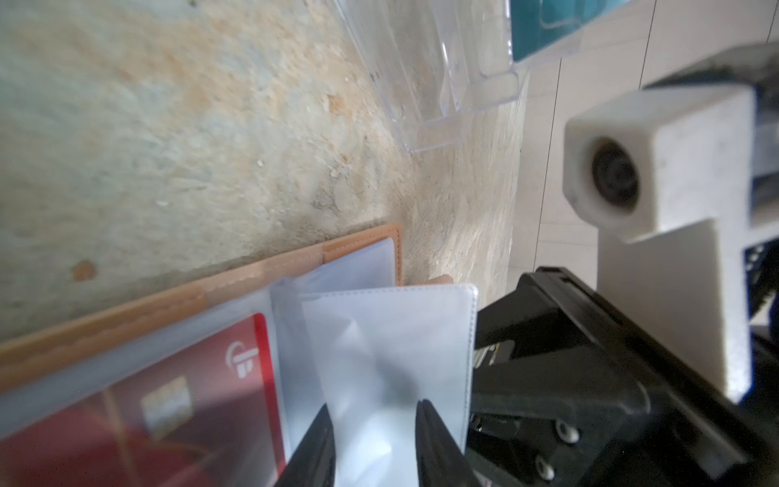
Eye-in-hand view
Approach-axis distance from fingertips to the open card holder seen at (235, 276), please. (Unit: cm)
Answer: About 0.7 cm
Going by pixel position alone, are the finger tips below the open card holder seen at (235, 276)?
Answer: Yes
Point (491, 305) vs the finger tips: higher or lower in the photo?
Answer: Higher
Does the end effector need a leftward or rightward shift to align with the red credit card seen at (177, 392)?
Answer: Left
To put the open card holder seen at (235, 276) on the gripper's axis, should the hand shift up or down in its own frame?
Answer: Up
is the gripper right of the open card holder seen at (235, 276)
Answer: Yes
